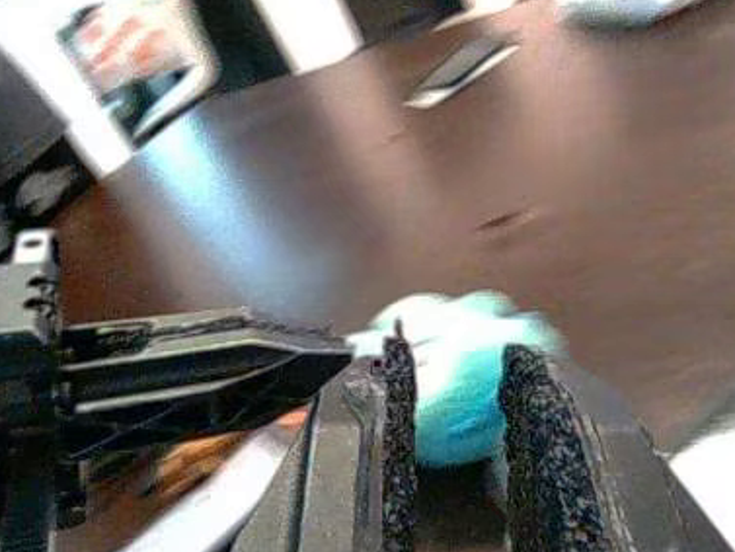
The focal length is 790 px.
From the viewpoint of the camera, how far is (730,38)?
0.448m

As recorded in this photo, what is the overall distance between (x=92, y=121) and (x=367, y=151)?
1.853 ft

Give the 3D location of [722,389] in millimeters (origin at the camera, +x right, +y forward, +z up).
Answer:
(112, 245, -36)

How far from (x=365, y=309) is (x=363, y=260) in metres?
0.056

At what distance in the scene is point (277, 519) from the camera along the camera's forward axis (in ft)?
0.248

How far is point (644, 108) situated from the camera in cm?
43.4

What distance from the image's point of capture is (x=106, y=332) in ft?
0.647

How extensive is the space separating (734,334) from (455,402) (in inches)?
3.88

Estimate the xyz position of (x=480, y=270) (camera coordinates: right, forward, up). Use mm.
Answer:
(55, 381, 3)

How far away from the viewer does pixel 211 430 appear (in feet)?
0.637

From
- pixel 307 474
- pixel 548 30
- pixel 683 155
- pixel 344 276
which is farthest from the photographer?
pixel 548 30

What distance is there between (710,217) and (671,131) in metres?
0.091

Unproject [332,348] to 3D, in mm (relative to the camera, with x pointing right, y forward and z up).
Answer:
(-9, 197, -18)

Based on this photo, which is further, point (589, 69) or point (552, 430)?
point (589, 69)

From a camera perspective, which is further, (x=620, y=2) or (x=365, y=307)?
(x=620, y=2)

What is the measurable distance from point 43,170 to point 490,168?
0.669 metres

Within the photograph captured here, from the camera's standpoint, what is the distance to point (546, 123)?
0.482m

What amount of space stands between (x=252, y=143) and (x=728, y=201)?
59.6cm

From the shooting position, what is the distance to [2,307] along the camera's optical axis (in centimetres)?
17.7

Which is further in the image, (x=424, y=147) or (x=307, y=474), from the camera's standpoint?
(x=424, y=147)

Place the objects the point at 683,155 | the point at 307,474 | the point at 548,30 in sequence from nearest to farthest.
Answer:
the point at 307,474, the point at 683,155, the point at 548,30

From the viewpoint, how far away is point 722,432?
0.754 feet

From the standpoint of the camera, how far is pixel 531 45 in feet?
2.048
